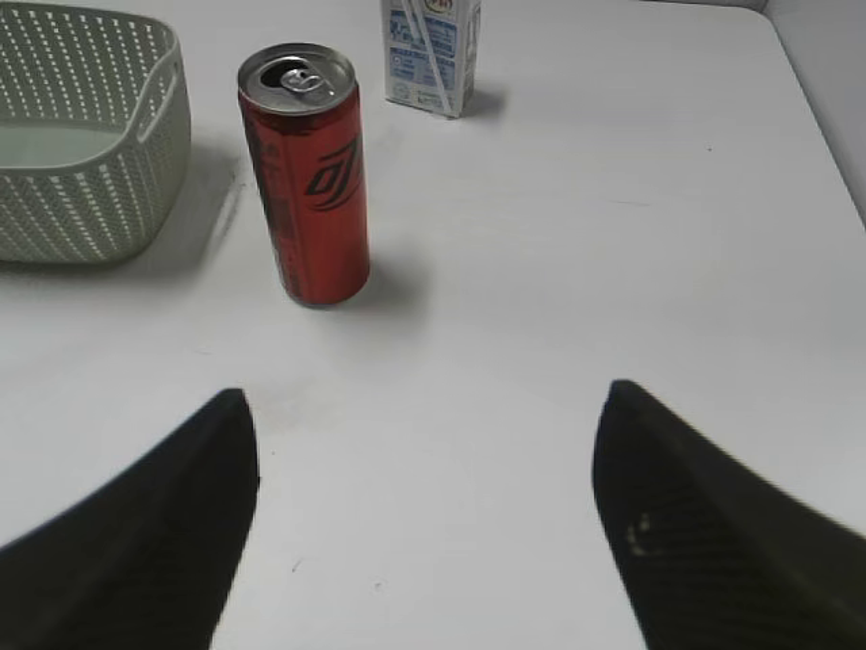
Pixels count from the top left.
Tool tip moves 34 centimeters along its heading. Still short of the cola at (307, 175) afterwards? no
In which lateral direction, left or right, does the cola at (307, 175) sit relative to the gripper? Going by the photo, left.
